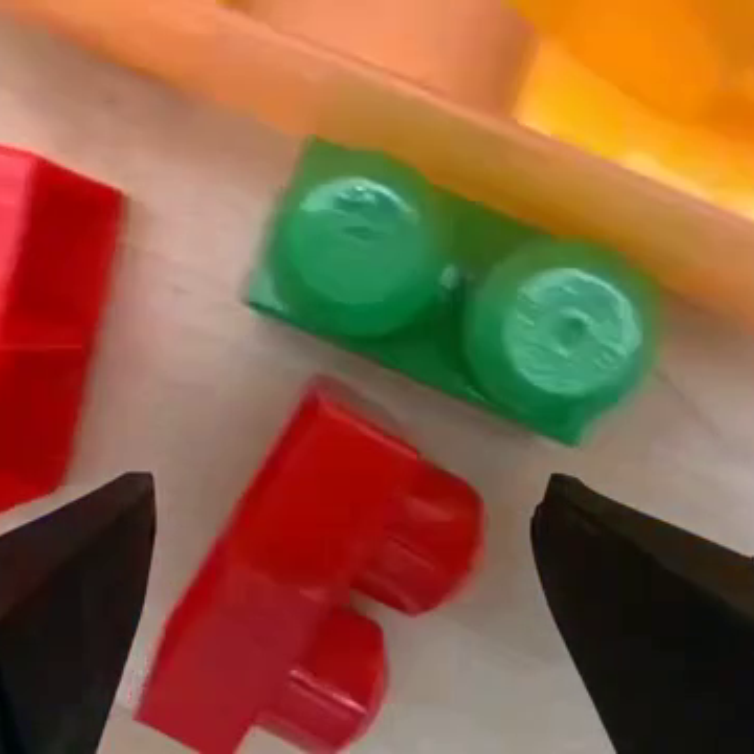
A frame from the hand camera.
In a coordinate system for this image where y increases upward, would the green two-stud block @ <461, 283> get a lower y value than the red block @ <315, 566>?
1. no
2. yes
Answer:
1.
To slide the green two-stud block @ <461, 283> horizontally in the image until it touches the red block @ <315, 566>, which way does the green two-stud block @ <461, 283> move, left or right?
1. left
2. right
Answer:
1.
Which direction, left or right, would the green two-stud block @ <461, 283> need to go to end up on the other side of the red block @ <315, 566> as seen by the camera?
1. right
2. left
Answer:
2.
